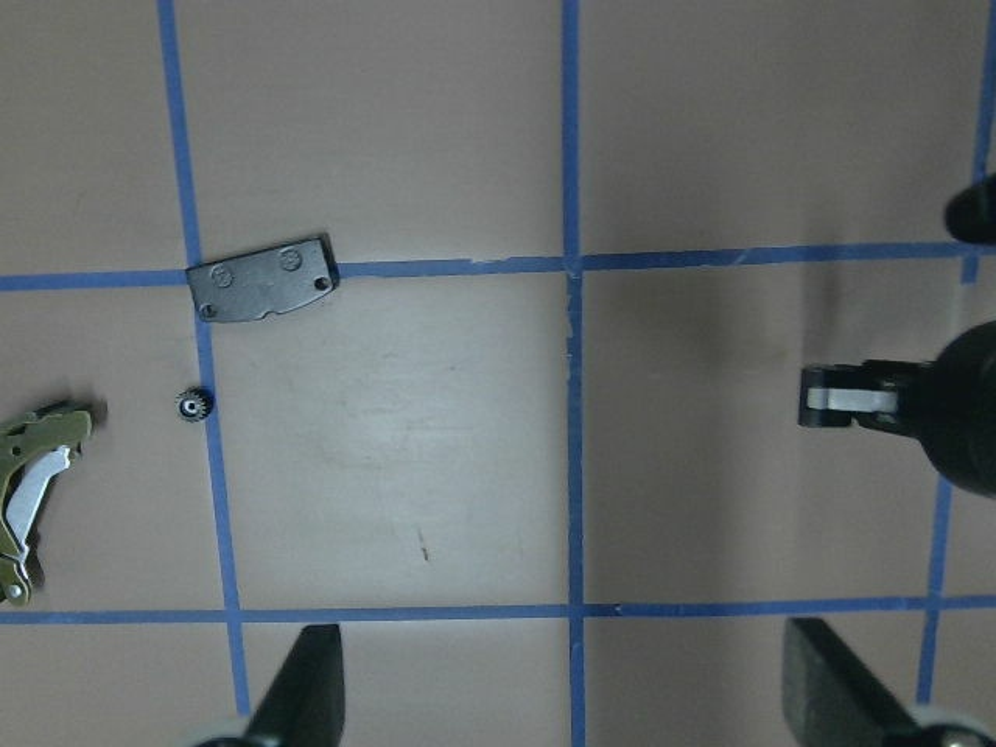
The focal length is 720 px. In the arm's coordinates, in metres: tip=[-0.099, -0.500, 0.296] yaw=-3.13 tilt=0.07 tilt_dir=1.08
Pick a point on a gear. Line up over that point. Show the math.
Gear: at (195, 403)
Where the gripper would land: (540, 382)
Error right in the picture ≈ -0.224 m
Error up in the picture ≈ -0.009 m
Picture right, in the arm's axes = (cos(yaw), sin(yaw)) = (cos(-3.13), sin(-3.13)) = (-1.000, -0.012)
Picture up, in the arm's axes = (-sin(yaw), cos(yaw)) = (0.012, -1.000)
Move = error right × picture right + error up × picture up = -0.224 × (-1.000, -0.012) + (-0.009) × (0.012, -1.000) = (0.224, 0.012) m
Target = tip + move = (-0.099, -0.500) + (0.224, 0.012) = (0.125, -0.488) m
Length of the move = √(0.224² + 0.012²) = 0.224 m
Lined up already (within 0.02 m)? 0.224 ≥ 0.02, so no
